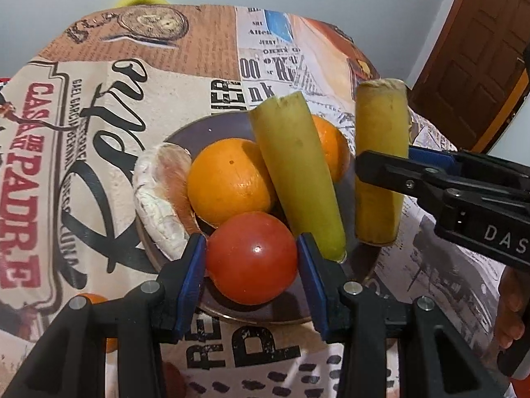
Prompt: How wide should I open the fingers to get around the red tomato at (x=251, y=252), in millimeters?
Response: 43

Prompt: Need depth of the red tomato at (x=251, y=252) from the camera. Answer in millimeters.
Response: 105

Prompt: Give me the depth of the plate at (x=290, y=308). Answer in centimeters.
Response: 14.0

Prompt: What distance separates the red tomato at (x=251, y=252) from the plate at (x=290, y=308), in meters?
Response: 0.065

